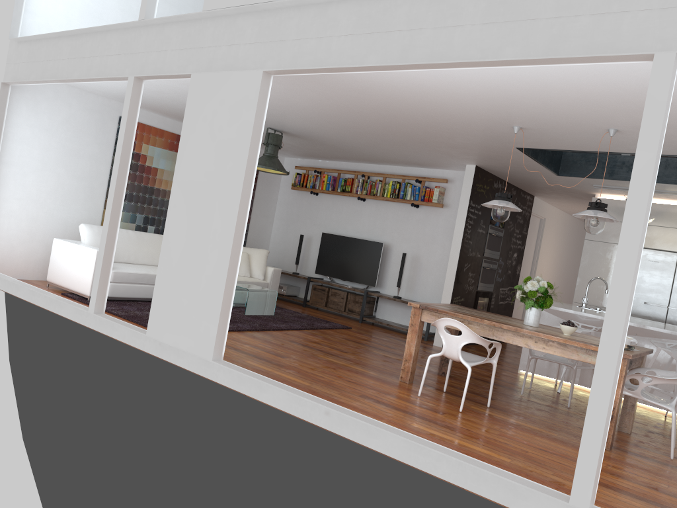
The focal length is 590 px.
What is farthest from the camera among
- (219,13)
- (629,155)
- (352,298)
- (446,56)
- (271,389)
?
(352,298)

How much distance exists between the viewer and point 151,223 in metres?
8.67

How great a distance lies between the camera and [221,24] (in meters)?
4.60

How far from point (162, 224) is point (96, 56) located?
351 centimetres

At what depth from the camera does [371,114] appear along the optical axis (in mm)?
6014

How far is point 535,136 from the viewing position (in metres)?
5.69

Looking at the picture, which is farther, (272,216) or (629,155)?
(272,216)

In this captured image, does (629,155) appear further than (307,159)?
No

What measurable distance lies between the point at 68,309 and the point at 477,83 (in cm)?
417

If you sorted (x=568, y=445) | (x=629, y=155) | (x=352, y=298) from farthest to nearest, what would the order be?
(x=352, y=298) > (x=629, y=155) > (x=568, y=445)

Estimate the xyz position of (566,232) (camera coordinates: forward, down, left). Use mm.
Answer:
(11677, -428, -4549)

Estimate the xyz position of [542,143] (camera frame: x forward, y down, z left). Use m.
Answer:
(5.91, -1.12, -2.06)

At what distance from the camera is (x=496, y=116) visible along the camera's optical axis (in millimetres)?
5214

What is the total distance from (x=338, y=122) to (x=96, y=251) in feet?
10.1

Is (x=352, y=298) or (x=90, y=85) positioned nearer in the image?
(x=90, y=85)

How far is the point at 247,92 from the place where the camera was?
4.21 m

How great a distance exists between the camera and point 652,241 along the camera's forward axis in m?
7.92

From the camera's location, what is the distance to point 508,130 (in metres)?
5.64

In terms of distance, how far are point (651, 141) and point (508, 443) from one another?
2319 mm

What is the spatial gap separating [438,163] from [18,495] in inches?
271

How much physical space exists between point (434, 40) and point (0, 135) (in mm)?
5465

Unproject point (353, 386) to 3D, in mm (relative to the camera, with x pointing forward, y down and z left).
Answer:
(4879, 1103, -124)

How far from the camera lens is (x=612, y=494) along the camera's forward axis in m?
3.41
